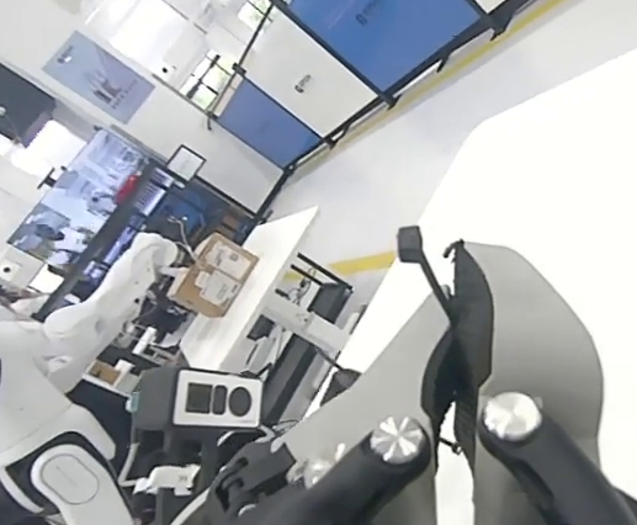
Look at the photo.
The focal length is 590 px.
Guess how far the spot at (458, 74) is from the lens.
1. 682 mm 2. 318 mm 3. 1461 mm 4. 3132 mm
4
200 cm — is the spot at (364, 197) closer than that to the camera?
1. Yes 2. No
2
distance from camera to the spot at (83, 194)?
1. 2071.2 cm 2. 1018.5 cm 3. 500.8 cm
3
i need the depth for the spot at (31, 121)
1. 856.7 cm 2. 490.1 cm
2
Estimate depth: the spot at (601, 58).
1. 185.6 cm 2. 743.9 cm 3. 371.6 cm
1
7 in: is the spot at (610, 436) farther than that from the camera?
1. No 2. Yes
2
